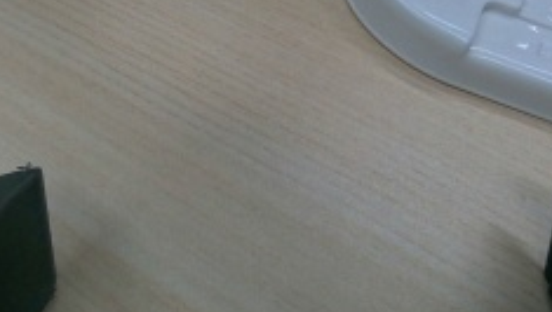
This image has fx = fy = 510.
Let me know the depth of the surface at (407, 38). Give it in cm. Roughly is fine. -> It's roughly 11 cm from the lens.
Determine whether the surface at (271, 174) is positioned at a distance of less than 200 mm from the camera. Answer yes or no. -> yes
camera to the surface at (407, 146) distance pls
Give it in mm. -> 110 mm, roughly.
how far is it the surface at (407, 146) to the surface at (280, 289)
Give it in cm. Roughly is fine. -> About 4 cm.
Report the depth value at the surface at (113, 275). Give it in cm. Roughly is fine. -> Close to 10 cm.
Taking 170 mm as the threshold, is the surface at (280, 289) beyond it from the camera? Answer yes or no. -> no
